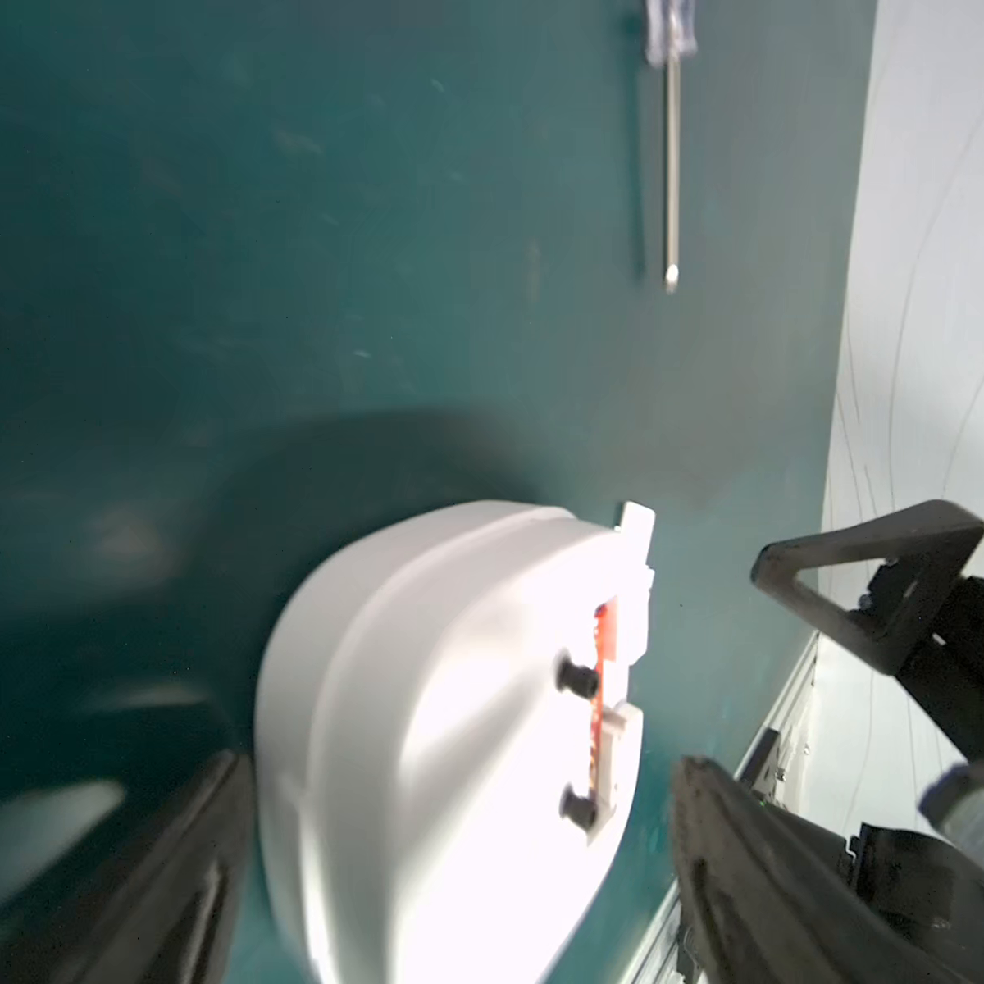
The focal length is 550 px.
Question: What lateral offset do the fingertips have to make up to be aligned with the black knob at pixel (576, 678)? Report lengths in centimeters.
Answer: Just about 2 cm to the right.

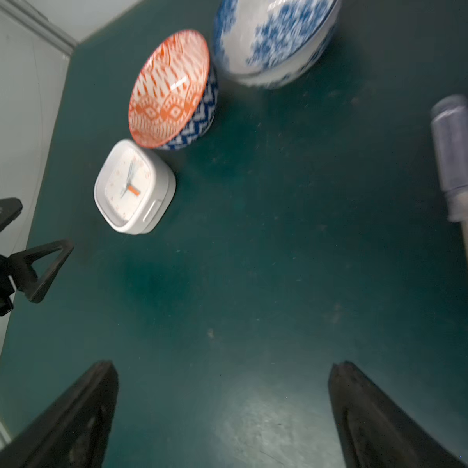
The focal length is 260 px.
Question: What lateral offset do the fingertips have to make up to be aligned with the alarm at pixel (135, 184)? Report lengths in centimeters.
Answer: Just about 10 cm to the left.

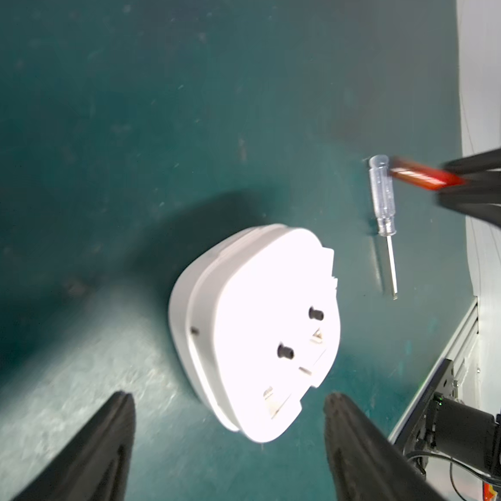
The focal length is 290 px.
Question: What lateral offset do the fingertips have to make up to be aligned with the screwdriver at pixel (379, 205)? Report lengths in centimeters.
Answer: Just about 14 cm to the right.

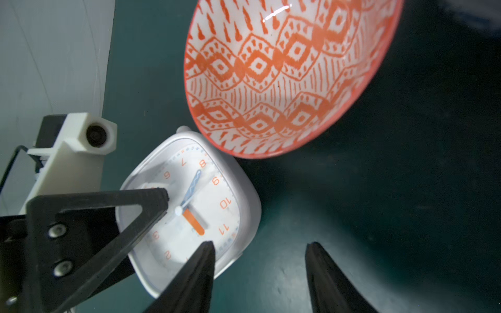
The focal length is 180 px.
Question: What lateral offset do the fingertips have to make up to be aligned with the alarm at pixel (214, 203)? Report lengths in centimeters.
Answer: Just about 3 cm to the left.

